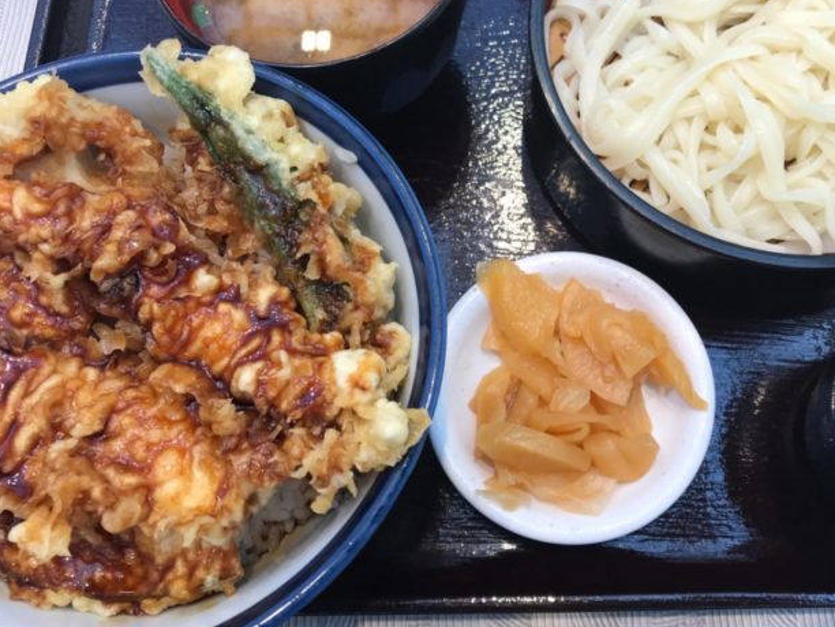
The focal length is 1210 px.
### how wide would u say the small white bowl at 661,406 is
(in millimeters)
102 mm

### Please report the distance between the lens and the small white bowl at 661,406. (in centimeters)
43.9 cm

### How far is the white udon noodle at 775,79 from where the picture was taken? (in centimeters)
45.1 cm

